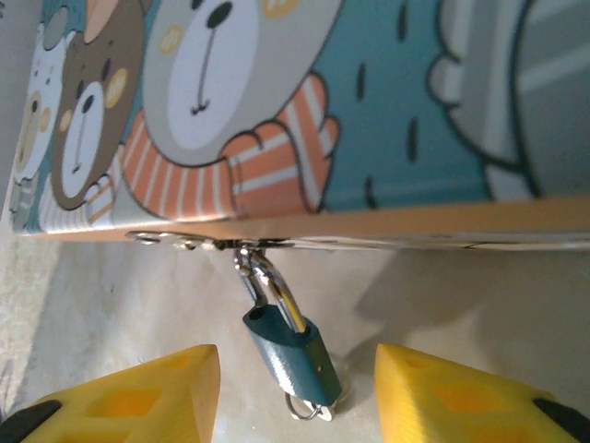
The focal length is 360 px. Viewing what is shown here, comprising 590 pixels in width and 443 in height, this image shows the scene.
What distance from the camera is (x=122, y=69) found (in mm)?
71

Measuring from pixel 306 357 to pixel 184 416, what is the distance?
3.4 cm

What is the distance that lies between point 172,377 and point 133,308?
0.493 ft

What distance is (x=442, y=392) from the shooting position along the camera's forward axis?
7.1 centimetres

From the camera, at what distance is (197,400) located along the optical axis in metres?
0.074

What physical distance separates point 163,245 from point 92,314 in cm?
9.7

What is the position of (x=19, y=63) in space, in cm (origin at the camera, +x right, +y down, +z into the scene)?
(-39.6, -23.3, 51.6)

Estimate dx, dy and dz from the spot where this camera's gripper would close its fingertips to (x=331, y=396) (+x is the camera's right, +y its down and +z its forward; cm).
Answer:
(0.9, 1.1, 0.5)

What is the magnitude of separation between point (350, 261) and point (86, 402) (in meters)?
0.078

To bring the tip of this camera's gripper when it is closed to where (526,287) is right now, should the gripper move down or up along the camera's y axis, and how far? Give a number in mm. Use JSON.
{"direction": "up", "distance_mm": 21}

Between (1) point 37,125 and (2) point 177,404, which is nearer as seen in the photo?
(2) point 177,404

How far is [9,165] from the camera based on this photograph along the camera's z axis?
0.534m

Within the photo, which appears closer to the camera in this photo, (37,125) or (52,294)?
(37,125)

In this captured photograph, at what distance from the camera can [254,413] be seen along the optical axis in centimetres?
13.4

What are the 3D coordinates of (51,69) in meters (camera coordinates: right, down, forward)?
(-0.072, -0.046, 0.106)

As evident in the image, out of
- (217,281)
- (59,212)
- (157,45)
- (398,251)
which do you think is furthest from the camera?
(217,281)

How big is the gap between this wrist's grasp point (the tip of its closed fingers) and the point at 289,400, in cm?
3.8

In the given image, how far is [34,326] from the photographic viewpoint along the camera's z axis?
1.063ft

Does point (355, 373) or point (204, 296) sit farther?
point (204, 296)

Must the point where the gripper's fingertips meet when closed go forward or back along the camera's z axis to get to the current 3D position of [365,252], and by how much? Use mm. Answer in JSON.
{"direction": "forward", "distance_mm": 19}

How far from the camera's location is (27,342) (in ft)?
1.088

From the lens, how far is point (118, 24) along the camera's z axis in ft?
0.246

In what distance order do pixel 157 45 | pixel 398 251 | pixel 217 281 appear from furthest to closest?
pixel 217 281, pixel 398 251, pixel 157 45

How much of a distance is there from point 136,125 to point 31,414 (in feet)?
0.170

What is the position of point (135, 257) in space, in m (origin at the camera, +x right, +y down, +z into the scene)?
(-0.094, 0.019, 0.212)

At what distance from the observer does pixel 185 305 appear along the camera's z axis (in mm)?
172

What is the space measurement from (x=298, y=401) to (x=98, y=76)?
4.35 inches
